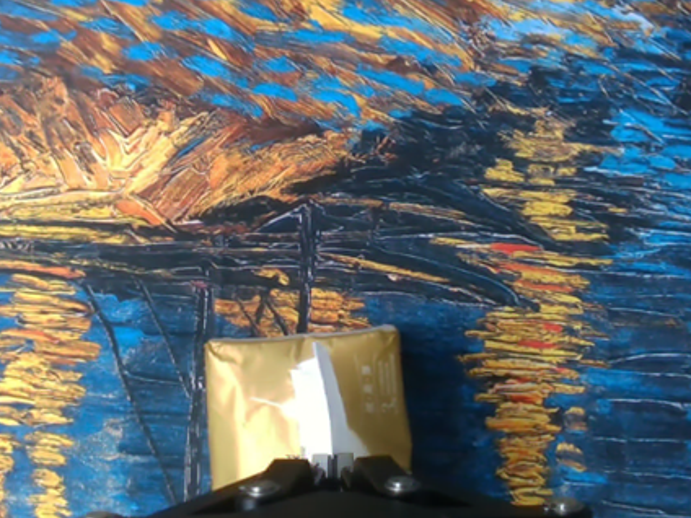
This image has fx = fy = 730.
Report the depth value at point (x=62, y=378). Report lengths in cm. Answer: About 38 centimeters.
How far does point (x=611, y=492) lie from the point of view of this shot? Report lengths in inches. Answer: Looks like 14 inches.
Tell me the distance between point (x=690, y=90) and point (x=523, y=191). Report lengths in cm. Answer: About 10 centimeters apart.
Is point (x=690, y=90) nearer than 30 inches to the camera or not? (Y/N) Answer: Y.
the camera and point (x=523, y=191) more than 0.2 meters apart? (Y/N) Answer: Y.
